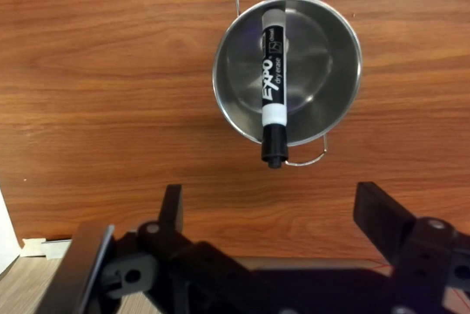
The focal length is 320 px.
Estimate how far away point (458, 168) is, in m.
0.29
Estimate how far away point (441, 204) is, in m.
0.30
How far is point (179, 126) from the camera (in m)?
0.30
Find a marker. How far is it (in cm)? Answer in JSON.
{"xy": [273, 76], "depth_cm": 20.4}
